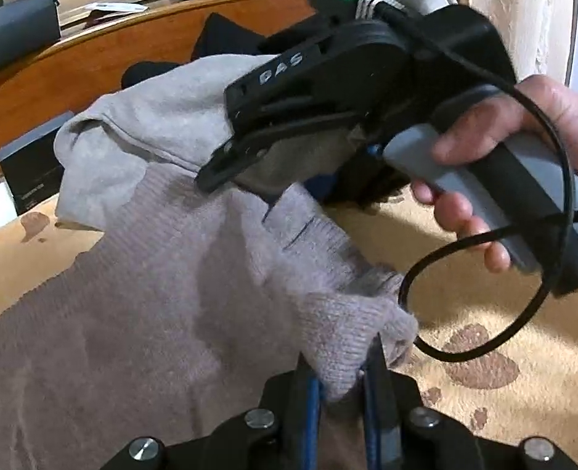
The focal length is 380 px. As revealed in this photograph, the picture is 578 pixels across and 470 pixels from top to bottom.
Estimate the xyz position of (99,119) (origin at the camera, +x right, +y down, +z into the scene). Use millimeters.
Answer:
(-167, -99, 288)

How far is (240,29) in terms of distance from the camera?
411 millimetres

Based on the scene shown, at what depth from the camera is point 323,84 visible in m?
0.15

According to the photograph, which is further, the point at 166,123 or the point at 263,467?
the point at 166,123

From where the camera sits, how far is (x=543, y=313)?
7.16 inches

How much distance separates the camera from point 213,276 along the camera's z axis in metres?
0.21

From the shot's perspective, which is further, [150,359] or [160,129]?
[160,129]

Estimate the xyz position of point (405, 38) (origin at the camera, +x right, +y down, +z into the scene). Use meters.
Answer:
(0.046, -0.083, 0.137)

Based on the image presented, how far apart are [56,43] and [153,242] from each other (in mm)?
272

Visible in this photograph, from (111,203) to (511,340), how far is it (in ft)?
1.02

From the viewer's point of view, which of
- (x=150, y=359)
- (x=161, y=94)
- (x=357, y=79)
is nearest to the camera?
(x=357, y=79)

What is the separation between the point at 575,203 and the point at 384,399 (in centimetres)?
9.7

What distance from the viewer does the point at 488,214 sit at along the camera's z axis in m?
0.13

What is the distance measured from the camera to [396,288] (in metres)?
0.18

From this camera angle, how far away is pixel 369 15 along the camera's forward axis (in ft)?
0.53

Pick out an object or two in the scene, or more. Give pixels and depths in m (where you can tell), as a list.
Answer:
- light grey sweater (149,116): 0.284 m
- mauve-grey knit sweater (69,383): 0.159 m
- dark grey box (13,29)
- black garment (223,37): 0.402 m
- tan bedspread (562,412): 0.132 m
- black cable (472,354)

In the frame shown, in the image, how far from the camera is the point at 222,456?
0.07 meters

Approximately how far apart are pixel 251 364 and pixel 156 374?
0.154 ft
